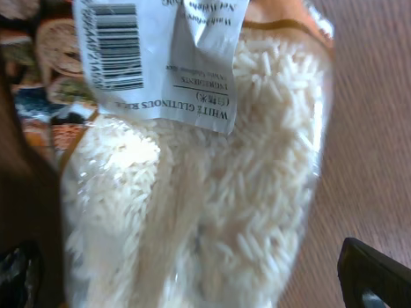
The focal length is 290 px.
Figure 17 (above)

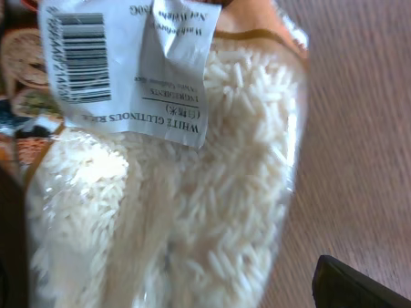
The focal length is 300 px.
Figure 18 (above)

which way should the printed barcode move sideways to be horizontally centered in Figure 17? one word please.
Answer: right
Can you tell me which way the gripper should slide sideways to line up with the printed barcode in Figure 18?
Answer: left
